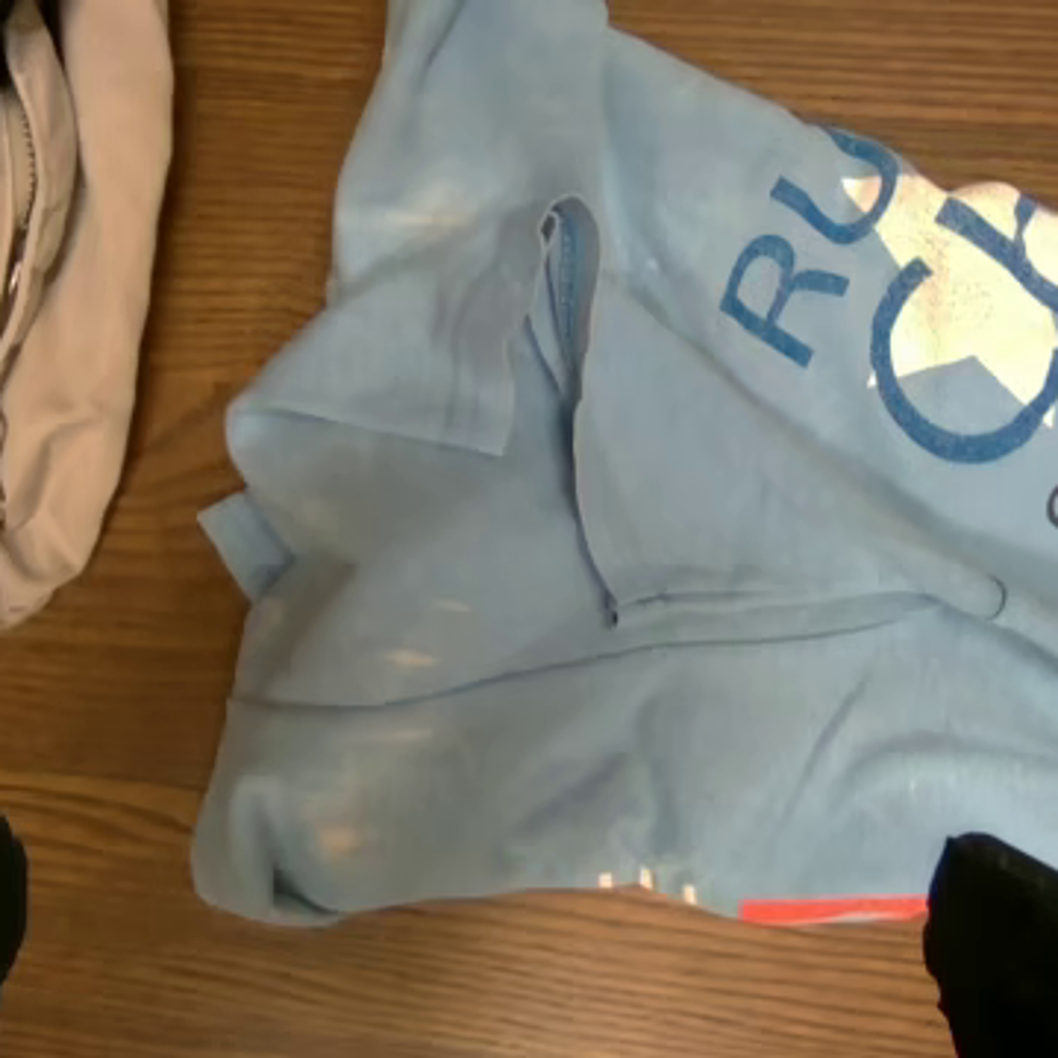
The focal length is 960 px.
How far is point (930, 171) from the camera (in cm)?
27.2
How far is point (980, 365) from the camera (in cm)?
26.9
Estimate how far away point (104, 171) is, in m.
0.25
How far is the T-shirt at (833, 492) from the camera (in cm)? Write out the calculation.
Real span ≈ 21.7 cm
Edges: (800, 897), (863, 138)
Span in pixels = √((863 - 800)² + (897 - 138)²) = 762 px
Depth = focal length × real span / span in pixels = 960 × 21.7 / 762 = 27.3 cm
